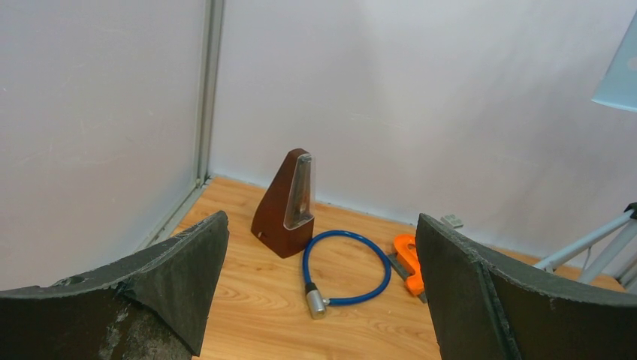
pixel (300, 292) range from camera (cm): 56.8
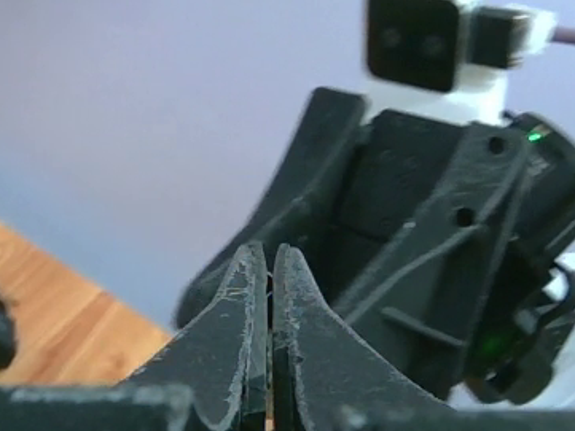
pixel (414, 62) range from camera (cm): 27.7
